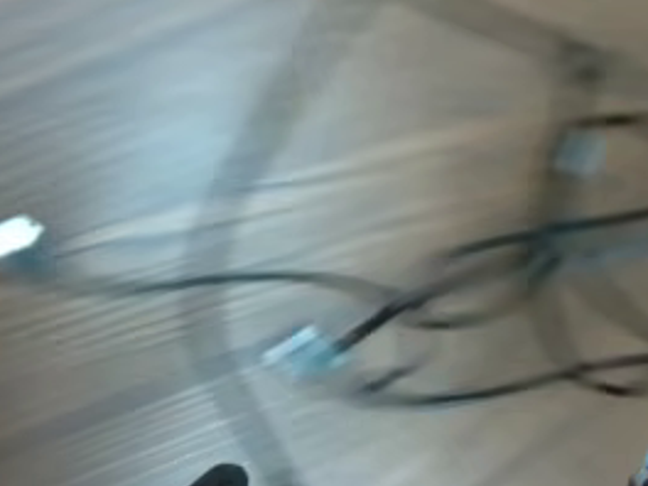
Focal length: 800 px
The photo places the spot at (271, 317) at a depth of 40 cm.
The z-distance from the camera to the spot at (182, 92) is 39 cm.
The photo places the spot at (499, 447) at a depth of 43 cm.
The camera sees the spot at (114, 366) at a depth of 38 cm.
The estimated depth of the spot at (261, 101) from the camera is 40 cm.
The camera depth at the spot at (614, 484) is 45 cm.
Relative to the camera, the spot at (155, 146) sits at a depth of 38 cm.
